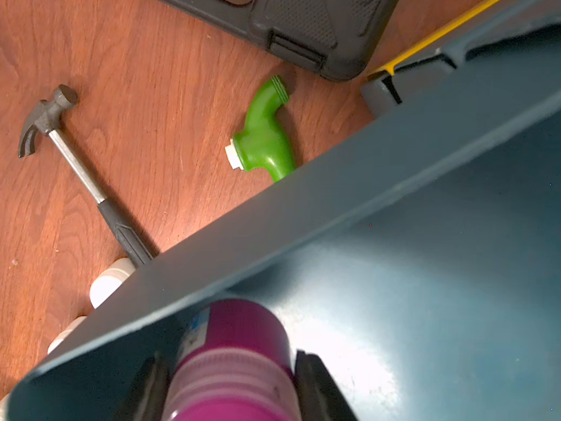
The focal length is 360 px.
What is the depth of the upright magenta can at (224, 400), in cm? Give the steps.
Physical size ~ 2.6 cm
Edges: (166, 400), (298, 400)
Size in pixels = 298 - 166 = 132 px
Distance = focal length * physical size / size in pixels = 360 * 2.6 / 132 = 7.1 cm
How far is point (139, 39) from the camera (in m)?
0.272
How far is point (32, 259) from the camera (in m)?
0.320
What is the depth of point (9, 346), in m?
0.341
